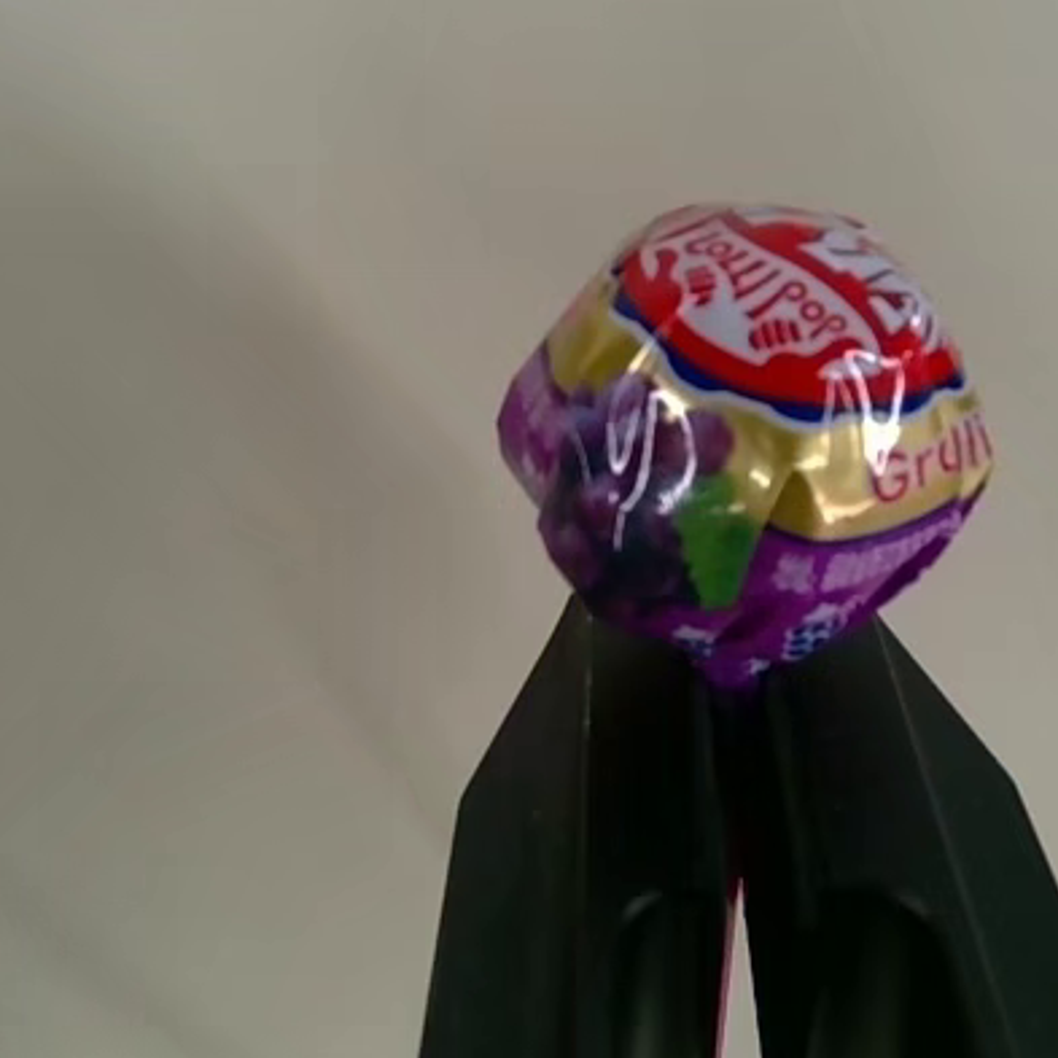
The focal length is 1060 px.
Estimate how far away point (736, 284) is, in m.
0.068
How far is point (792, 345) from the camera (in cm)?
6.5
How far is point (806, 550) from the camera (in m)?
0.065
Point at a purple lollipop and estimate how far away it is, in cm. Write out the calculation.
Pixel: (744, 448)
Opposite edges: (579, 594), (909, 280)
Size in pixels = sqrt((909 - 579)**2 + (594 - 280)**2) = 456 px
Physical size ~ 3.0 cm
Depth = focal length * physical size / size in pixels = 1060 * 3.0 / 456 = 7.0 cm
